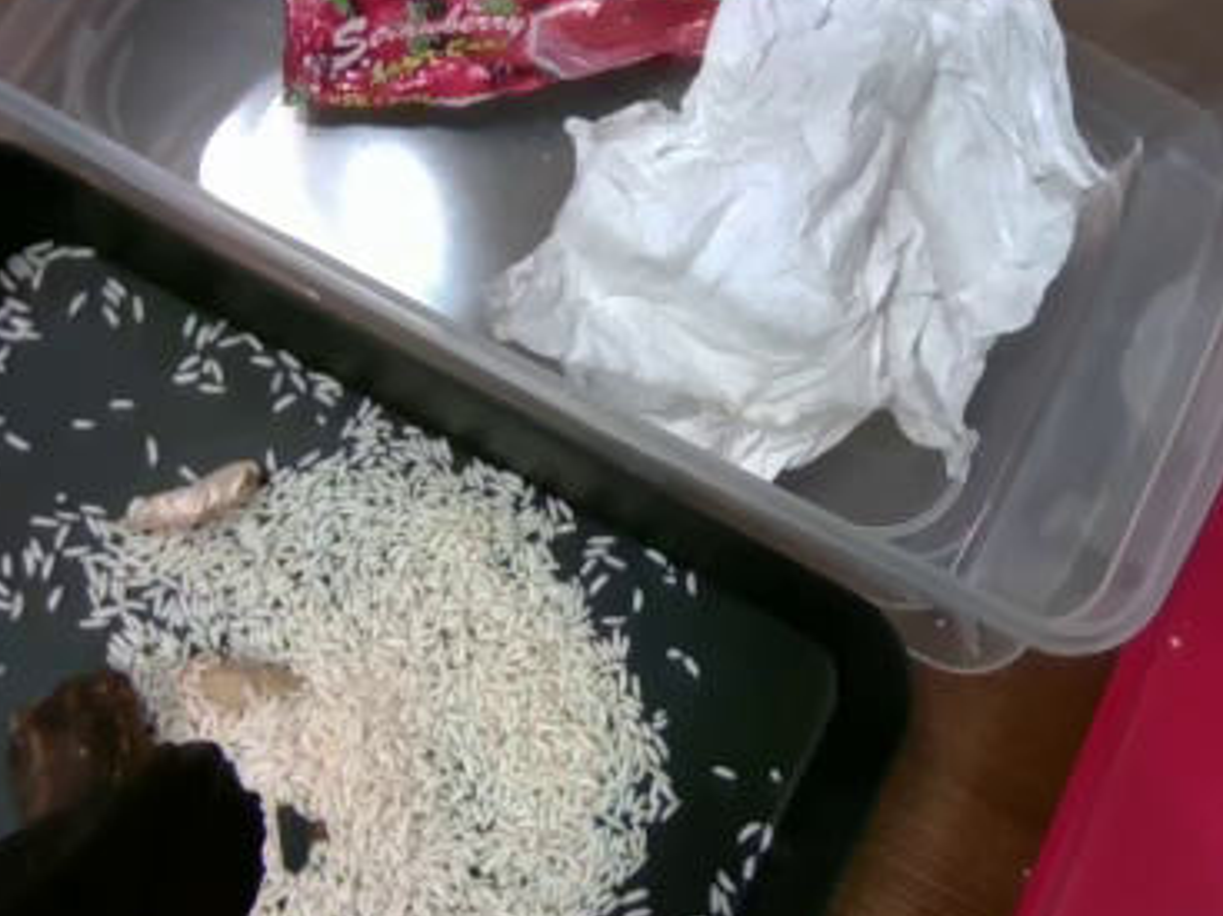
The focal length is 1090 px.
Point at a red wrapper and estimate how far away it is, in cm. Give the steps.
Location: (444, 14)
Opposite edges: (287, 4), (701, 45)
Span in pixels = √((701 − 287)² + (45 − 4)²) = 416 px
Physical span ≈ 11.3 cm
Depth = focal length × physical span ÷ span in pixels = 1090 × 11.3 ÷ 416 = 29.6 cm
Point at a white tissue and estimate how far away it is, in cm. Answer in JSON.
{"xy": [784, 271], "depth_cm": 26.6}
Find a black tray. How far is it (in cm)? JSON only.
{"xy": [791, 704], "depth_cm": 28.7}
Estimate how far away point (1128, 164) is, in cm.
32.8
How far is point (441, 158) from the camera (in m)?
0.304
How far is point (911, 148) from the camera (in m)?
0.298
